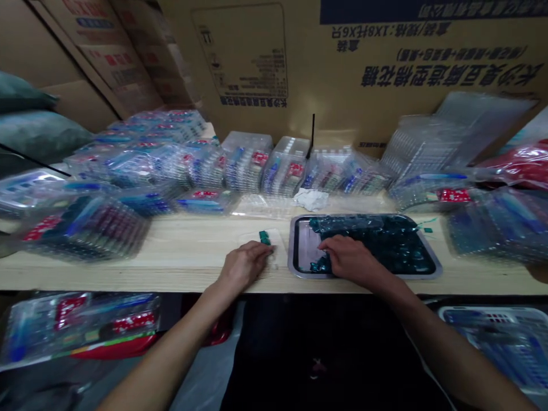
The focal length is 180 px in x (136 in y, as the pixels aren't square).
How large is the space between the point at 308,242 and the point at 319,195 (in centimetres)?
16.9

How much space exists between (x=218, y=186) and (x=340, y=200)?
15.07 inches

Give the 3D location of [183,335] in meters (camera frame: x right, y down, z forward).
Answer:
(-0.126, 0.245, 0.271)

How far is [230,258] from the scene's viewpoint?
1.134ft

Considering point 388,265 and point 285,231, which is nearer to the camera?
point 388,265

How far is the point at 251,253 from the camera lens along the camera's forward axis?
34.3 centimetres

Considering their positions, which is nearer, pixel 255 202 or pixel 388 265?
pixel 388 265

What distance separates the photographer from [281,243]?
0.437m

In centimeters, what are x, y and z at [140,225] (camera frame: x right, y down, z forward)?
(-34.4, 7.1, 52.2)

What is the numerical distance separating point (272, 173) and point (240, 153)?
0.129 m

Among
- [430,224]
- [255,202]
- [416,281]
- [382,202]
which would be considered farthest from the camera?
[255,202]

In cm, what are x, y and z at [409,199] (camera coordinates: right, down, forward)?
(33.2, -1.9, 40.7)

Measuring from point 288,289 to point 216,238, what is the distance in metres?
0.242

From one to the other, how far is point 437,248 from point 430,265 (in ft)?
0.220

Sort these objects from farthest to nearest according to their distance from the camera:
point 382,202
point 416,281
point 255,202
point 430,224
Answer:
point 255,202 > point 382,202 > point 430,224 > point 416,281

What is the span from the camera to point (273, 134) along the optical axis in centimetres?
68.4

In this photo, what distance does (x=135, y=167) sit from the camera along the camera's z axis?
622mm

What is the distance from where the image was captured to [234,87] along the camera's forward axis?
0.599 meters

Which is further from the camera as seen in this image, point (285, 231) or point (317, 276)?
point (285, 231)

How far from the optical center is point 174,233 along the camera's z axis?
0.511 metres

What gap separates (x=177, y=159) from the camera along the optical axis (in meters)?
0.620

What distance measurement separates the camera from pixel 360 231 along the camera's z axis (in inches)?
15.94

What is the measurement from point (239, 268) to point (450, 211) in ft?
1.800
